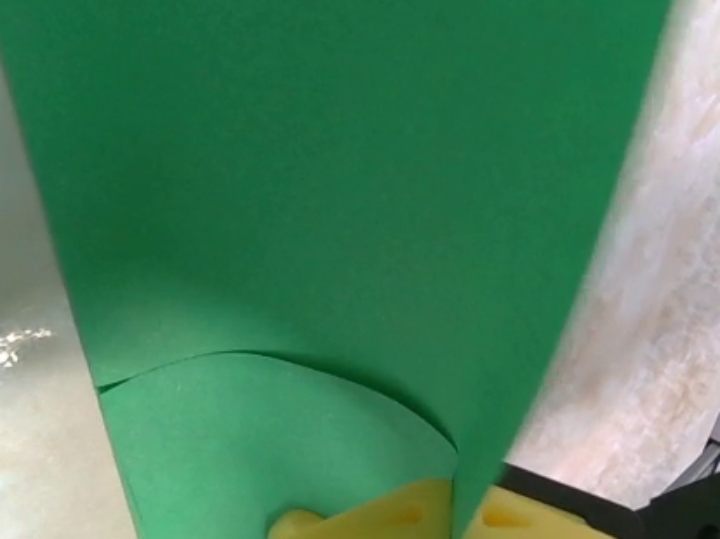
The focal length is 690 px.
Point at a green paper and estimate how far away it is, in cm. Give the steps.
Pixel: (228, 442)
Edge pixels: (129, 500), (372, 391)
Apparent size = √((372 − 129)² + (500 − 391)²) = 266 px
Real size ≈ 4.6 cm
Distance = focal length × real size / apparent size = 690 × 4.6 / 266 = 11.9 cm
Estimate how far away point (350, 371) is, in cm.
12.9
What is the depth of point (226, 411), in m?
0.119
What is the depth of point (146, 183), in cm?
9.4
